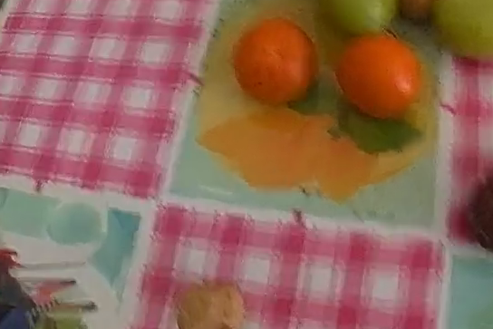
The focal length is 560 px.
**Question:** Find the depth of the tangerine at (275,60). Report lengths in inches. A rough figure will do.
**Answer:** It's roughly 9 inches from the lens.

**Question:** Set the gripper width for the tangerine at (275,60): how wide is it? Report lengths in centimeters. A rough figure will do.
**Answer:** I'd estimate 4 centimeters.

